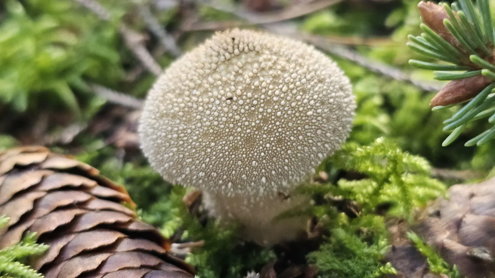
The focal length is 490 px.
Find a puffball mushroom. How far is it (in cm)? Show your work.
Position in the image: (246, 117)
Edge pixels: (142, 143), (351, 92)
Size in pixels = √((351 - 142)² + (143 - 92)²) = 215 px
Actual size ≈ 4.2 cm
Distance from the camera = focal length × actual size / size in pixels = 490 × 4.2 / 215 = 9.6 cm
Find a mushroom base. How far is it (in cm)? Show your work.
Position in the image: (260, 216)
Edge pixels: (204, 204), (305, 225)
Size in pixels = √((305 - 204)² + (225 - 204)²) = 103 px
Actual size ≈ 2.3 cm
Distance from the camera = focal length × actual size / size in pixels = 490 × 2.3 / 103 = 10.9 cm
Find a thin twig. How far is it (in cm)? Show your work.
Position in the image: (370, 63)
Edge pixels: (299, 34), (439, 89)
Size in pixels = √((439 - 299)² + (89 - 34)²) = 150 px
Actual size ≈ 4.4 cm
Distance from the camera = focal length × actual size / size in pixels = 490 × 4.4 / 150 = 14.4 cm
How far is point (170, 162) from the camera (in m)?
0.097
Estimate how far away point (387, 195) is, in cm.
10.2
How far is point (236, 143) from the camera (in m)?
0.092
